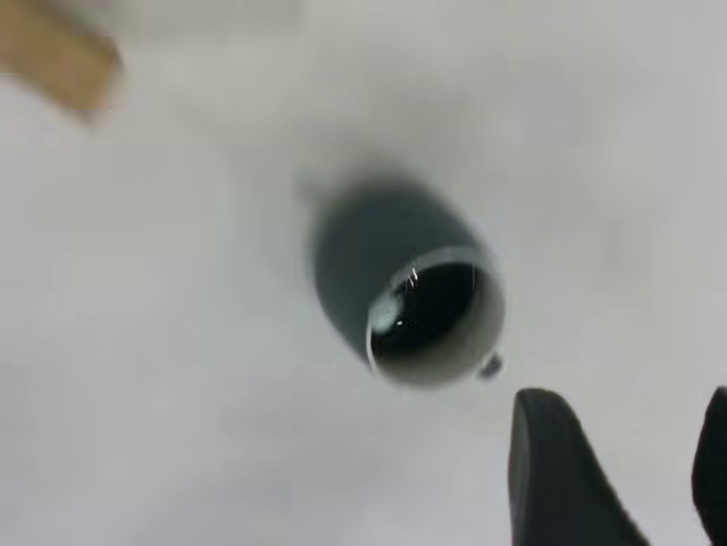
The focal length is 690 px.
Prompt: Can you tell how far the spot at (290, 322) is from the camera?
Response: Roughly 43.1 cm

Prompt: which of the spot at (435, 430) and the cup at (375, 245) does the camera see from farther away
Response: The spot at (435, 430)

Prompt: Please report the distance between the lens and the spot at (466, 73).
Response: Roughly 39.1 cm

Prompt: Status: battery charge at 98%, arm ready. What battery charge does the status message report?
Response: 98%

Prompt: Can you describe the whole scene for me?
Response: A dark grey, cup-shaped container with a pale rim and a dark, shiny interior stands near the middle of a plain whitish surface. Part of a blurry tan object shows in the top left corner, and two dark gripper fingers reach in from the lower right.

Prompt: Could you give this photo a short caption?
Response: Dark cup on a pale surface

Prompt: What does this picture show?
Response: A blurry view of a dark cup-like container with a pale rim on a whitish surface, with dark gripper fingers at the lower right.

